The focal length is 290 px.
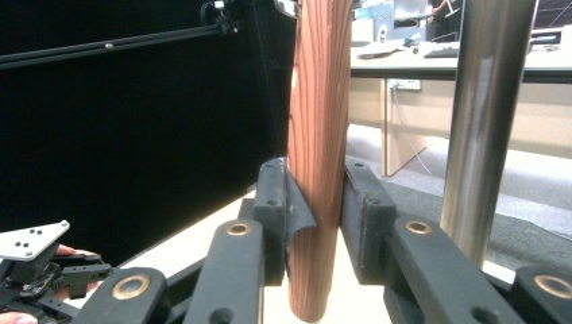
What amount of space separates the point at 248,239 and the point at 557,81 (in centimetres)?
134.7

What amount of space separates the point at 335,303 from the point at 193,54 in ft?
4.144

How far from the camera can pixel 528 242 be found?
4.671ft

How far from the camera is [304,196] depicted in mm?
94

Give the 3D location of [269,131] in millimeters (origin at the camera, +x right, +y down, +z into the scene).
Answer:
(-92, -169, 1650)

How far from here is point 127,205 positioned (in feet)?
4.134

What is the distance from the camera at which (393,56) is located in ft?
5.646

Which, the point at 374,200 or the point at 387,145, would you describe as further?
the point at 387,145

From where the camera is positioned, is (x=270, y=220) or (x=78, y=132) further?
(x=78, y=132)

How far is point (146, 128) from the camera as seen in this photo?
1263mm

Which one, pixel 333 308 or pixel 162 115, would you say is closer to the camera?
pixel 333 308

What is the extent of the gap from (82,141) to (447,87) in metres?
1.698

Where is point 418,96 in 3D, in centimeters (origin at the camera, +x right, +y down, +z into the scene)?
(75.4, -36.9, 165.3)

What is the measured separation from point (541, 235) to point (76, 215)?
2.119 meters

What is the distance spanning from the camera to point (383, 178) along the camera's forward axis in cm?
203.5

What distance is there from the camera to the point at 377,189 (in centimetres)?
8.3

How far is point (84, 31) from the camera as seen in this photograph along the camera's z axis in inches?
41.89

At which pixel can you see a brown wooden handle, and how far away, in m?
[317,122], 0.086 m
